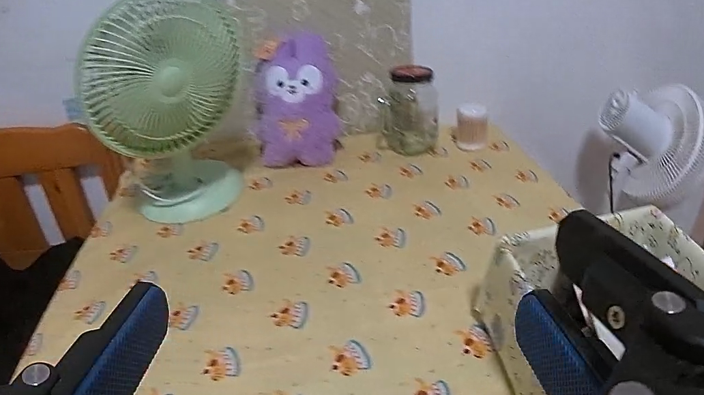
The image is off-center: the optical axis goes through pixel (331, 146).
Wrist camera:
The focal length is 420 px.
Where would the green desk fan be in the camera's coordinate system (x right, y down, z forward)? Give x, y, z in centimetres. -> (-20.7, -11.8, 44.0)
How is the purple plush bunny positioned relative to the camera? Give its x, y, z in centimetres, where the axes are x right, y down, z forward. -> (-7.3, -13.2, 67.3)
